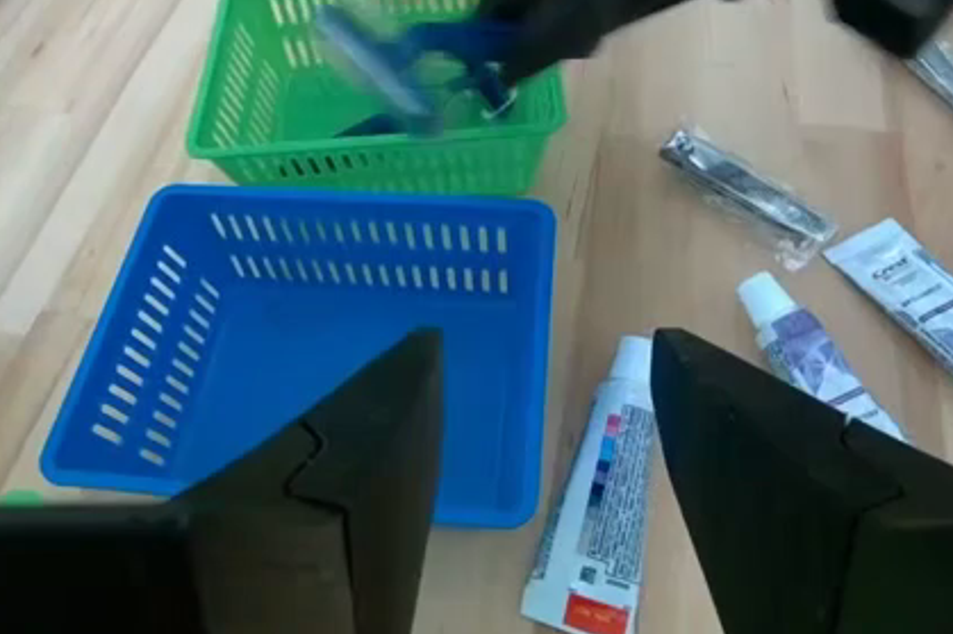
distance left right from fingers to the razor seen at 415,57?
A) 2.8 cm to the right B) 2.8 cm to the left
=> B
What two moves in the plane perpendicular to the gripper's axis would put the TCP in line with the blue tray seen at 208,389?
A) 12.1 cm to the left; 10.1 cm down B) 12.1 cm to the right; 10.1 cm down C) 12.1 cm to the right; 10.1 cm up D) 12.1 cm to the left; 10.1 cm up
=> A
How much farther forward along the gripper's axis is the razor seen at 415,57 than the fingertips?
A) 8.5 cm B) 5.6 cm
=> A
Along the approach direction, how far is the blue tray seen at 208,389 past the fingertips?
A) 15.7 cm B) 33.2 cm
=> A
